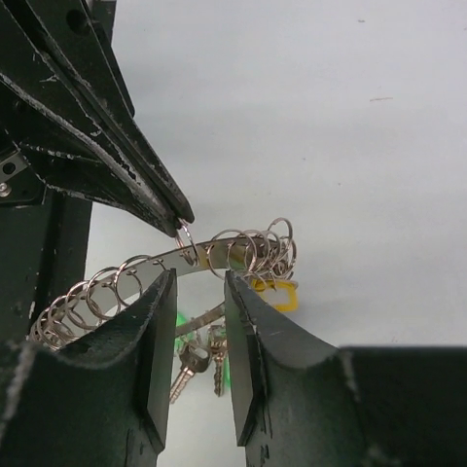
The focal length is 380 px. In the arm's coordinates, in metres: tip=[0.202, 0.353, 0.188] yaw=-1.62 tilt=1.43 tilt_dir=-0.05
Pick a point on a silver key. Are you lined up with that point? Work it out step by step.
Silver key: pixel (195, 357)
Where the gripper would land if it went straight down: (212, 370)
Gap right in the image ≈ -0.012 m
Gap up in the image ≈ 0.007 m
Image right, in the arm's axes = (cos(yaw), sin(yaw)) = (cos(-1.62), sin(-1.62)) = (-0.049, -0.999)
Image up, in the arm's axes = (-sin(yaw), cos(yaw)) = (0.999, -0.049)
Move = gap right * image right + gap up * image up = -0.012 * (-0.049, -0.999) + 0.007 * (0.999, -0.049) = (0.008, 0.012) m
New position = tip + move = (0.202, 0.353) + (0.008, 0.012) = (0.210, 0.365) m
Distance to move = sqrt(0.008^2 + 0.012^2) = 0.014 m
Lined up (within 0.02 m)? 0.014 < 0.02, so yes
